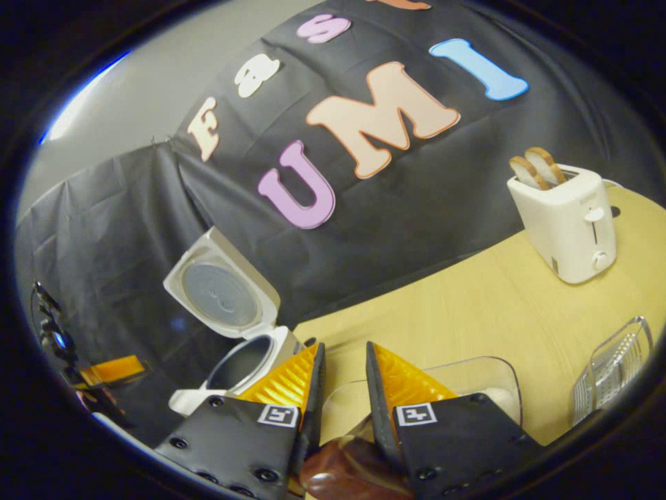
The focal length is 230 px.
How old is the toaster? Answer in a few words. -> Can't tell from the photo.
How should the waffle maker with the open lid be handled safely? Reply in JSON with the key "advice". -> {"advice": "Hold it by its handle and keep clear of the round plates, as they may be hot."}
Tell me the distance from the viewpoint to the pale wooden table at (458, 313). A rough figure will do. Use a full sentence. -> The pale wooden table at (458, 313) appears at a camera distance of 0.36 m.
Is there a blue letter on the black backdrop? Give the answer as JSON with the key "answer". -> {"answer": "yes"}
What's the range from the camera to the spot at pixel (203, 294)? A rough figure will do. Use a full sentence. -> In camera coordinates, the spot at pixel (203, 294) has a depth of 0.42 m.
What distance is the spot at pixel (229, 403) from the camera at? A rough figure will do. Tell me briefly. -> The depth at the spot at pixel (229, 403) is 0.06 m.
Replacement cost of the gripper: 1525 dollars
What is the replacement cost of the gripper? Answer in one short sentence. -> The gripper's replacement cost is 1525 dollars.
